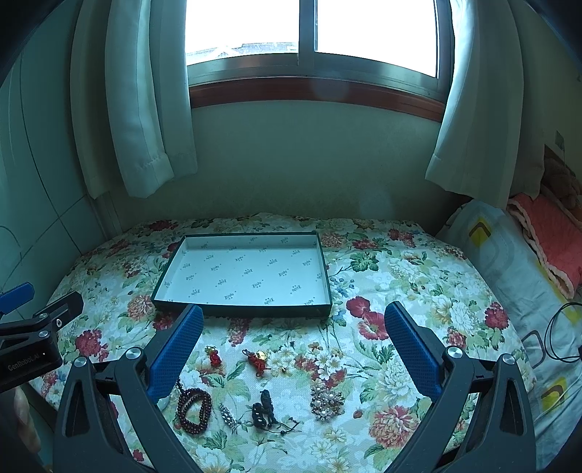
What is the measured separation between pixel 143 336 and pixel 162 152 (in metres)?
0.44

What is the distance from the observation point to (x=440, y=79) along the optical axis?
517mm

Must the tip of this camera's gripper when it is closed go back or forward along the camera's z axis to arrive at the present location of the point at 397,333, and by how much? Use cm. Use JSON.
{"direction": "back", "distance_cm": 3.1}

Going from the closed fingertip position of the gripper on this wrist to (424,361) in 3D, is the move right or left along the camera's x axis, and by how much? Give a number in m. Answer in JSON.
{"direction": "right", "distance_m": 0.052}

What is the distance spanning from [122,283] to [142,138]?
34.7cm

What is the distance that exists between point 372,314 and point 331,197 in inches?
17.18

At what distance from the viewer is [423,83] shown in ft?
1.77

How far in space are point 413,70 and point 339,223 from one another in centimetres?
62.8

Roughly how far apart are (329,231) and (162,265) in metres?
0.45

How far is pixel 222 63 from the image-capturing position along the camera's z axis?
538 millimetres

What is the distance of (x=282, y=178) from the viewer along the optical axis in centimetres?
66.6

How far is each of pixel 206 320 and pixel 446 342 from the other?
437 millimetres

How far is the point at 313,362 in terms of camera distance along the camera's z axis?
0.988 feet

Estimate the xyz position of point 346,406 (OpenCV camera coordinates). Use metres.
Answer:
(0.073, 0.225, 0.241)

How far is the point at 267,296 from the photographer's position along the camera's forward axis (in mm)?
406

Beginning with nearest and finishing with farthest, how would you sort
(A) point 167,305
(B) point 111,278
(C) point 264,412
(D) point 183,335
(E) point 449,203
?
(D) point 183,335
(C) point 264,412
(A) point 167,305
(B) point 111,278
(E) point 449,203

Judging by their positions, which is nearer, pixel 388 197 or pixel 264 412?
pixel 264 412

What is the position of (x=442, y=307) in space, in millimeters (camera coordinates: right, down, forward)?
(303, 131, 368)

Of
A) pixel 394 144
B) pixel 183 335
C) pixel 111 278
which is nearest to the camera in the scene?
pixel 183 335

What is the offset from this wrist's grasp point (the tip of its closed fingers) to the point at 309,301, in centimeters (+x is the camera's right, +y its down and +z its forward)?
(2.8, 6.8, 26.8)

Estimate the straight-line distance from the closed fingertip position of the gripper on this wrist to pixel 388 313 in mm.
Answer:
54

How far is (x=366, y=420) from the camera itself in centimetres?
22.0

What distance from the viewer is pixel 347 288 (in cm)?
42.5

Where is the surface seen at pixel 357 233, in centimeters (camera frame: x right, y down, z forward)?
(17.9, -2.8, 61.0)

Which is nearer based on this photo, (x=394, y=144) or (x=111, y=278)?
(x=111, y=278)

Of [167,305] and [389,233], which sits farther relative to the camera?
[389,233]

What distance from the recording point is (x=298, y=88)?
0.51 meters
